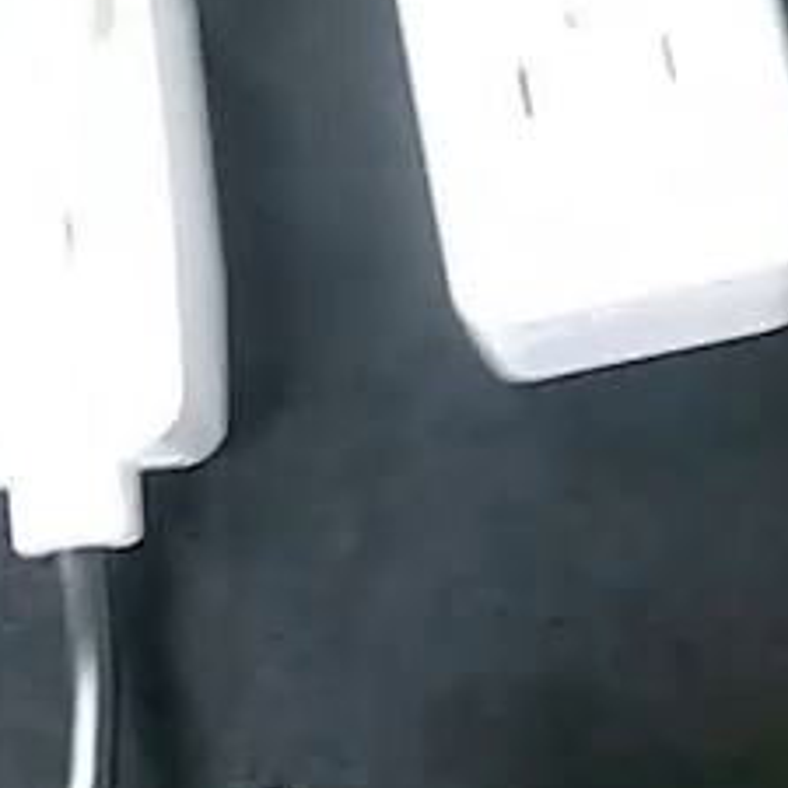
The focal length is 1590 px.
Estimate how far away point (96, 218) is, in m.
0.136
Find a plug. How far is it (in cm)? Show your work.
Position in the image: (628, 204)
Edge pixels: (414, 96), (781, 23)
Span in pixels = √((781 − 414)² + (96 − 23)²) = 374 px
True span ≈ 3.0 cm
Distance = focal length × true span ÷ span in pixels = 1590 × 3.0 ÷ 374 = 12.8 cm
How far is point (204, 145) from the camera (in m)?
0.149
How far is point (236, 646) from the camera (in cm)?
15.2
